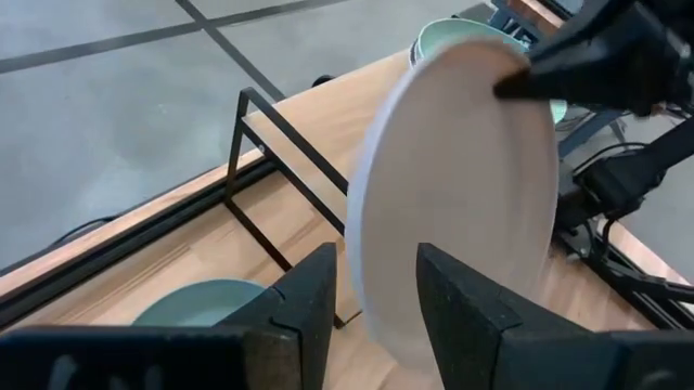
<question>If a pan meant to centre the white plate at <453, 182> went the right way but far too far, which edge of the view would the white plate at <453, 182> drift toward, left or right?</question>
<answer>Left</answer>
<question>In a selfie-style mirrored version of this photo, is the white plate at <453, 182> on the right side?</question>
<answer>No</answer>
